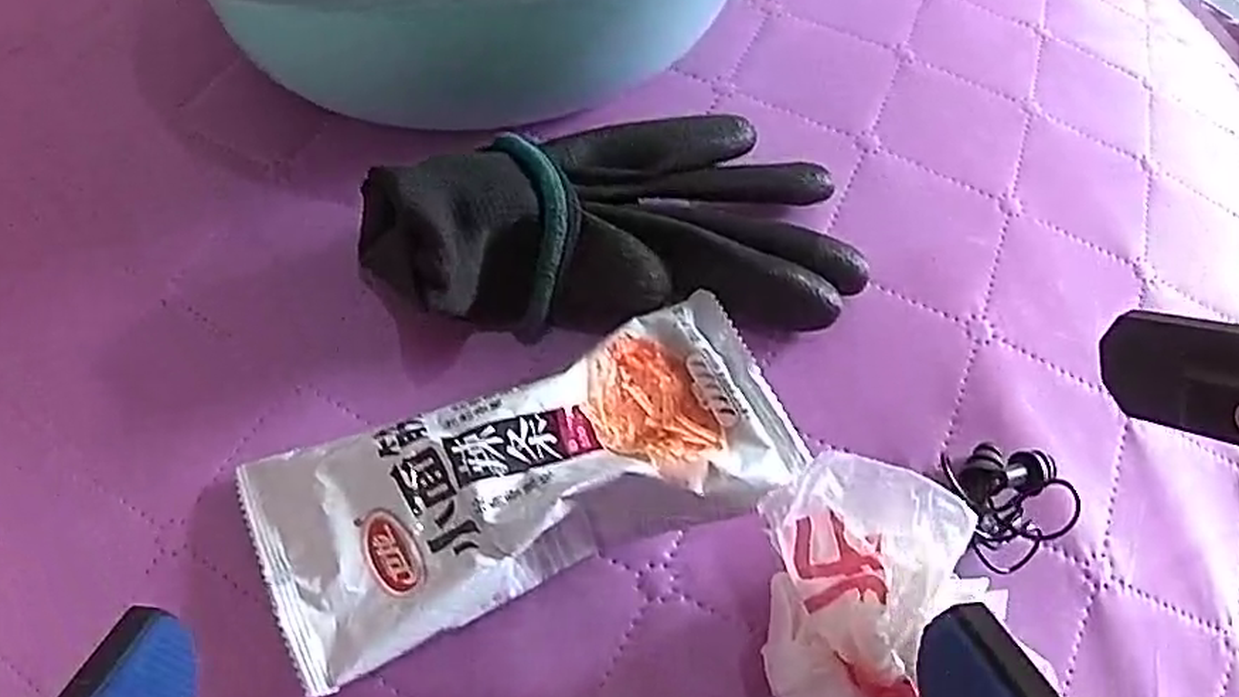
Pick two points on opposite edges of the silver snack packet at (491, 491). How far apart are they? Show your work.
True size ≈ 14.0 cm
Edge pixels: (267, 587), (761, 376)
Size in the image = √((761 - 267)² + (587 - 376)²) = 537 px
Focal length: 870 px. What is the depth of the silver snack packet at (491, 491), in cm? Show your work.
Distance = focal length × true size / size in the image = 870 × 14.0 / 537 = 22.7 cm
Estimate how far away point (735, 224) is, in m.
0.251
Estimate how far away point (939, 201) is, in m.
0.286
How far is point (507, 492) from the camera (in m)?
0.208
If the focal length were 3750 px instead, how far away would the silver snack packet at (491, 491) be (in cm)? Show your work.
Distance = focal length × true size / size in the image = 3750 × 14.0 / 537 = 97.8 cm
